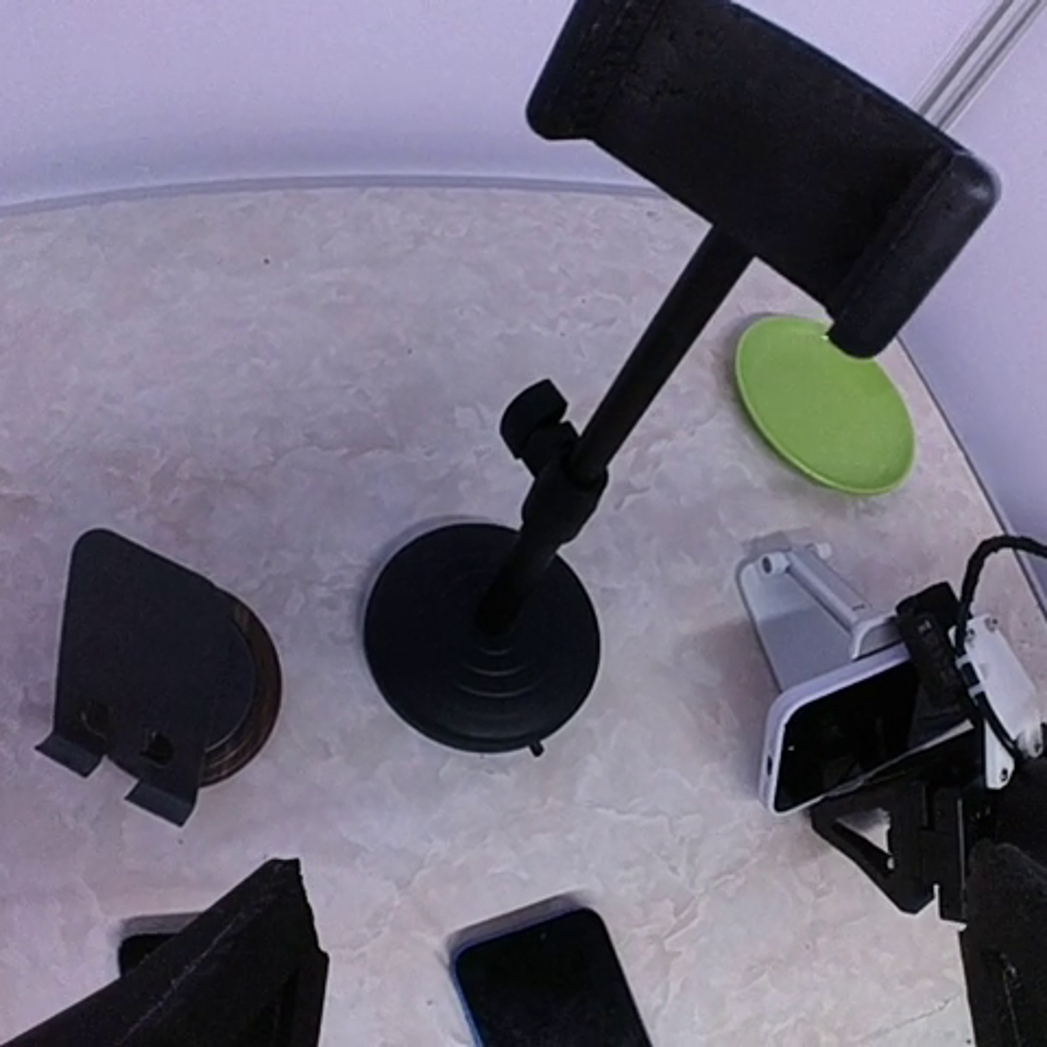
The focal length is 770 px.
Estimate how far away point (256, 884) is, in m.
0.082
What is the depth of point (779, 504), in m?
0.479
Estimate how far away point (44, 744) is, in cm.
22.8
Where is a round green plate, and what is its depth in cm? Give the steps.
Pixel: (825, 404)
Opposite edges: (740, 346), (908, 467)
Span in the image = √((908 - 740)² + (467 - 346)²) = 207 px
Actual span ≈ 14.8 cm
Distance from the camera = focal length · actual span / span in the image = 770 · 14.8 / 207 = 55.1 cm
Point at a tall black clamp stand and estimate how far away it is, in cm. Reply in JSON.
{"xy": [814, 175], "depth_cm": 11.1}
